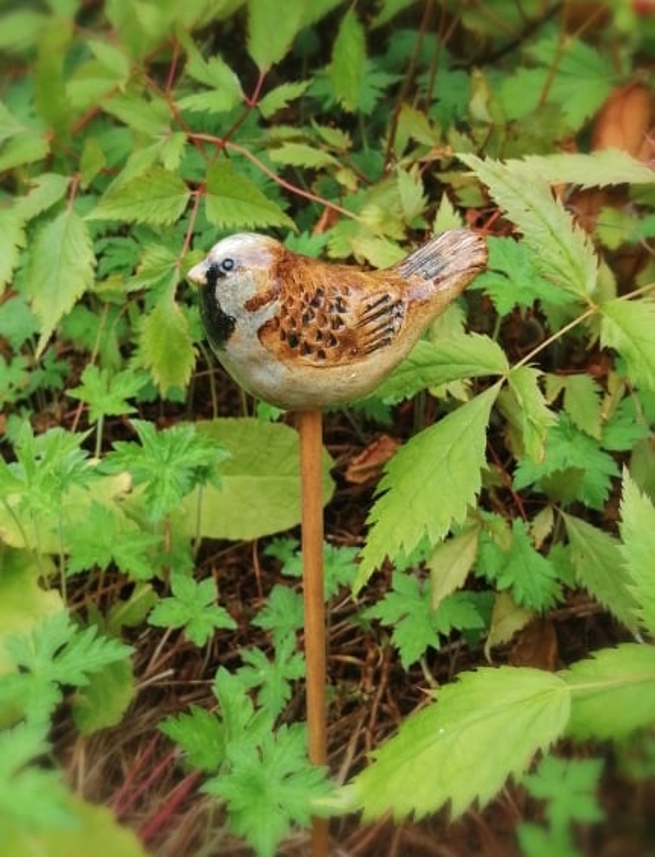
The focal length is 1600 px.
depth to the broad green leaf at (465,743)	20.8 inches.
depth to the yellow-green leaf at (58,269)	26.9 inches.
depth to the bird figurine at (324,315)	20.8 inches.
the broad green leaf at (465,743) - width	1.5 inches.
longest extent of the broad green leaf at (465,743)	3.1 inches.
